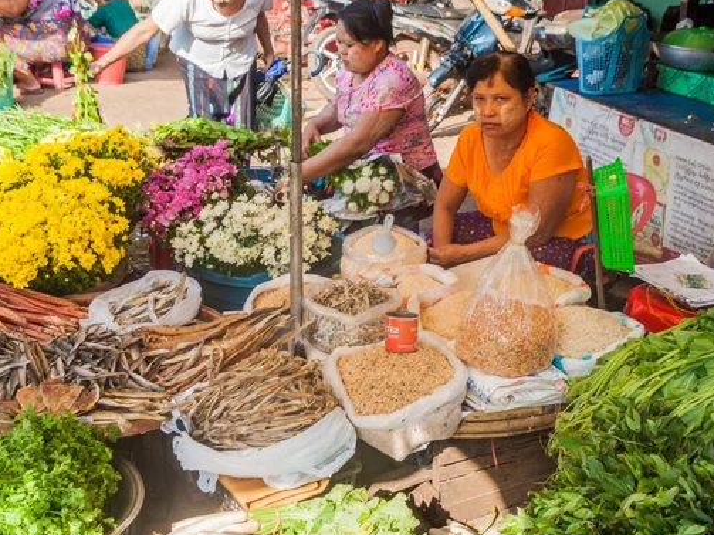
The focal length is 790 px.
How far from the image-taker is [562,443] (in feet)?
7.31

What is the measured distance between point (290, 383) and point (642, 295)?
1.54 meters

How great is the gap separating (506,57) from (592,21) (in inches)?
102

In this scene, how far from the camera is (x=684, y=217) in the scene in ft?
15.8

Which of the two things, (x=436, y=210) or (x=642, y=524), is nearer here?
(x=642, y=524)

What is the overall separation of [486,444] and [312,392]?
0.67 meters

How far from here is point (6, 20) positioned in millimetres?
9221

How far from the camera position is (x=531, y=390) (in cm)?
264

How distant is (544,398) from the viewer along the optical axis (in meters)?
2.64

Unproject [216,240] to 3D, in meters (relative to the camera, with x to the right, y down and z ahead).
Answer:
(-0.60, -0.11, 3.37)

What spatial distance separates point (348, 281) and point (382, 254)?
12.3 inches

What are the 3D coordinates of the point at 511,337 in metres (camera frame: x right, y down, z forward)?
(0.51, 0.23, 2.61)

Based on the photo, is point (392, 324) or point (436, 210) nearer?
point (392, 324)

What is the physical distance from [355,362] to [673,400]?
1013mm

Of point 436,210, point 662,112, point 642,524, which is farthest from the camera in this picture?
point 662,112

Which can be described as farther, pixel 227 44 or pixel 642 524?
pixel 227 44

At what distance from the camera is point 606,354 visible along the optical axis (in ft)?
8.91

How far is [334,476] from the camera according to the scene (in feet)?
8.53

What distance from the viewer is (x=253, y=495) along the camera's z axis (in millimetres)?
2410

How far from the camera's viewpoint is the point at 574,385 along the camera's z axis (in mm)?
2575

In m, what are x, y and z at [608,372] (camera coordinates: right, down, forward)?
(0.79, 0.33, 2.47)

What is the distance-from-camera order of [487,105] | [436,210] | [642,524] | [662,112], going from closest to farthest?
[642,524] → [487,105] → [436,210] → [662,112]

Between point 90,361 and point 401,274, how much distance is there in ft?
4.10
